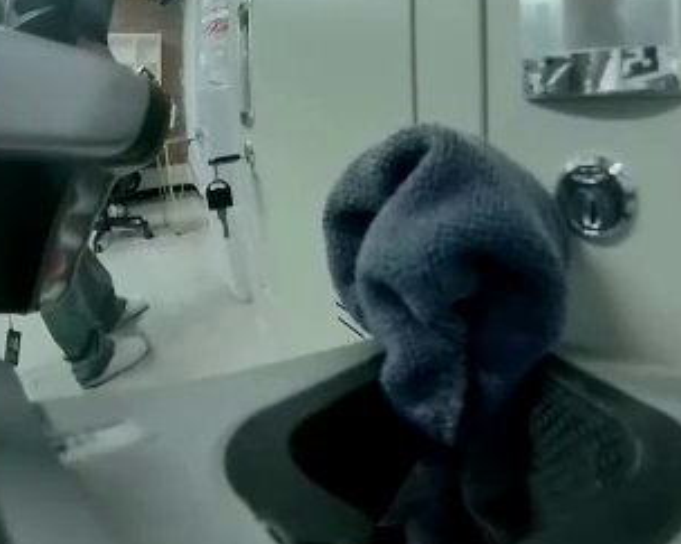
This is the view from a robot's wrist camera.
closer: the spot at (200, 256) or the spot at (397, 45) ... spot at (397, 45)
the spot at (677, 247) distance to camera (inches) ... 2.1
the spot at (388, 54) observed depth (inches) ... 4.5
